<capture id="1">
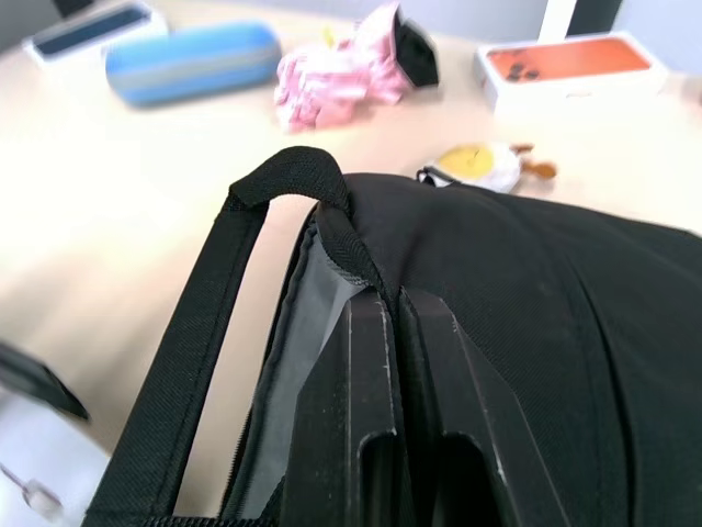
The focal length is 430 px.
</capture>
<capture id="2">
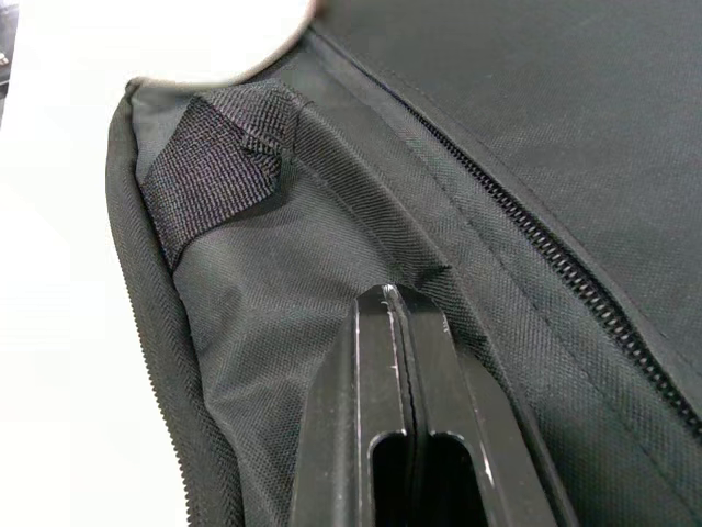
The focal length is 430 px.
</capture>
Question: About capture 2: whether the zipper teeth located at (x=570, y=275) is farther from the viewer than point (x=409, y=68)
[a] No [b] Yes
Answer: a

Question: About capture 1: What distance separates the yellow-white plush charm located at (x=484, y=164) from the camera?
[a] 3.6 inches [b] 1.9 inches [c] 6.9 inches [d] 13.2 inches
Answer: d

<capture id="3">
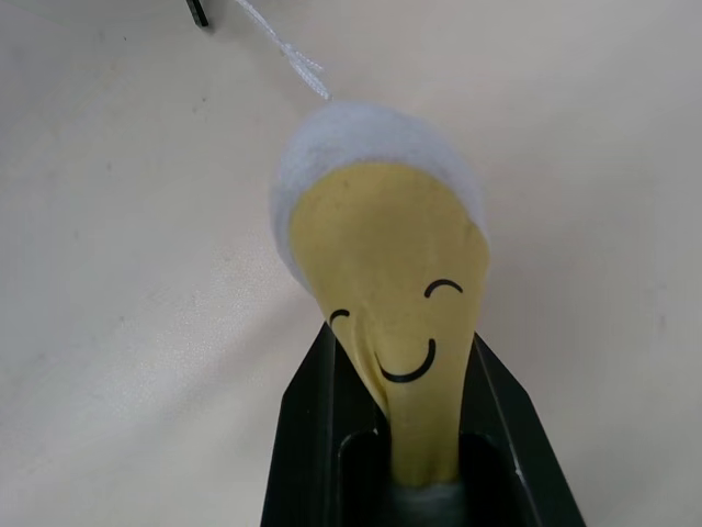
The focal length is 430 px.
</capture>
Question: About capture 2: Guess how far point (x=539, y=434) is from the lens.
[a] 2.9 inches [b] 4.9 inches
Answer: a

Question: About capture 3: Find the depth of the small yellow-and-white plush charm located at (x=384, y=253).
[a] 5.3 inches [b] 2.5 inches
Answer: b

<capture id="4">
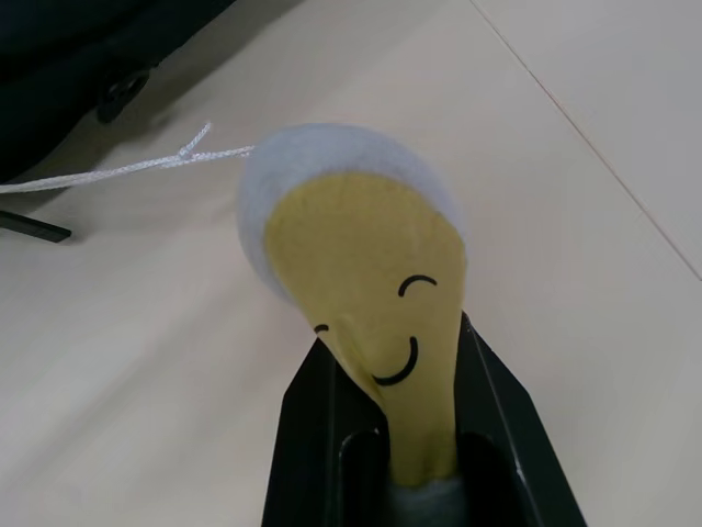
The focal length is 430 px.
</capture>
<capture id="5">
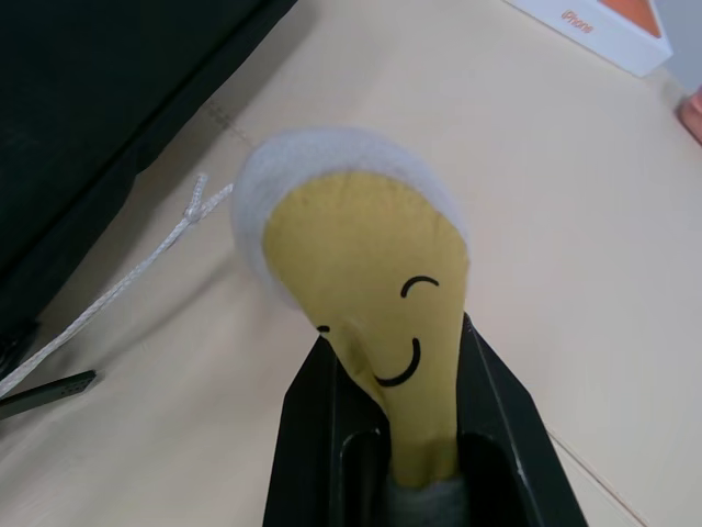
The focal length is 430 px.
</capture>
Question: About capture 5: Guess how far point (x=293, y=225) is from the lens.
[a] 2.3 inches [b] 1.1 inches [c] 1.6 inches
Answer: a

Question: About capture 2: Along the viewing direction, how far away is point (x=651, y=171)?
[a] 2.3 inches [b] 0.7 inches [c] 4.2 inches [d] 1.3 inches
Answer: c

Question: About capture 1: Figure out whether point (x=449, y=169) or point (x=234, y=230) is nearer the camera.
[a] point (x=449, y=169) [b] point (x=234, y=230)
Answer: b

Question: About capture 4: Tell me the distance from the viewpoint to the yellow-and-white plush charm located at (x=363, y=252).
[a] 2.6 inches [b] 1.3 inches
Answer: a

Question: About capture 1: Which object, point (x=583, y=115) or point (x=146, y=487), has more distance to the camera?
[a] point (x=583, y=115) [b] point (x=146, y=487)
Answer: a

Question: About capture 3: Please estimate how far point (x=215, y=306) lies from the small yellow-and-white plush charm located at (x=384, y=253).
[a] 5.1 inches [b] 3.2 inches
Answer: b

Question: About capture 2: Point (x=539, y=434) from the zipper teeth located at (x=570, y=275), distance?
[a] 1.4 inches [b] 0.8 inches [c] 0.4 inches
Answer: a

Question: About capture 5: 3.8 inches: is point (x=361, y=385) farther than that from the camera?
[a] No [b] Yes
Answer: a

